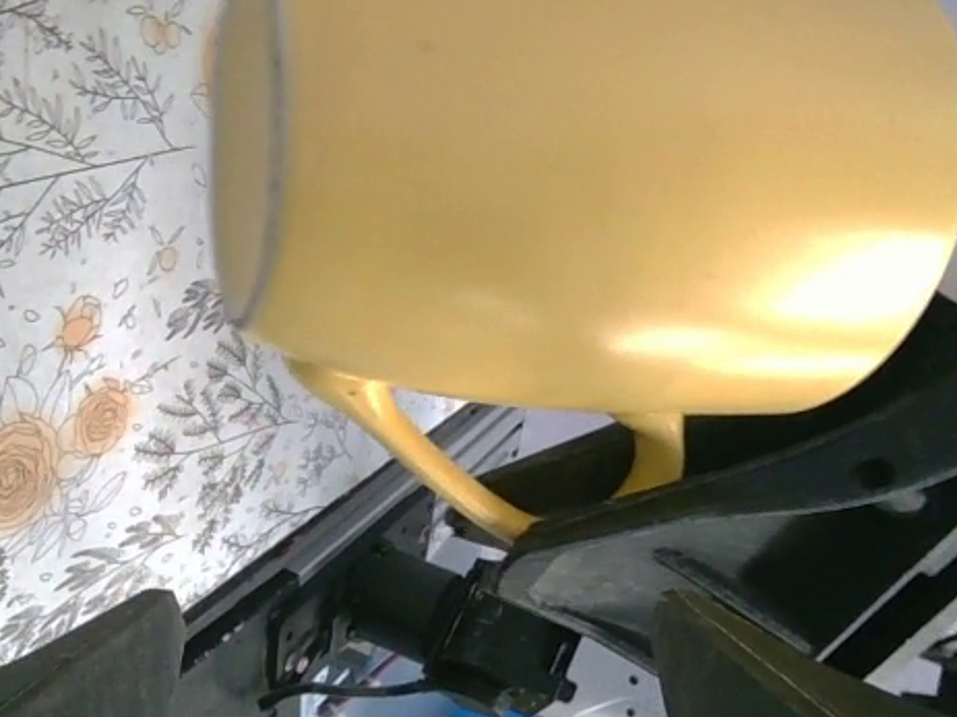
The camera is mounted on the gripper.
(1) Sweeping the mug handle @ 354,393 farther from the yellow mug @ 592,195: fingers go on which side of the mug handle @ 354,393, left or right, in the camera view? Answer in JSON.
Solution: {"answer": "right"}
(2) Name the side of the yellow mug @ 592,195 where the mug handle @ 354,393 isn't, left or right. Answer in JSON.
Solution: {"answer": "right"}
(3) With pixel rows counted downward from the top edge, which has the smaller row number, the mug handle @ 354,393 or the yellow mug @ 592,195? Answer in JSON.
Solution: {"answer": "the yellow mug"}
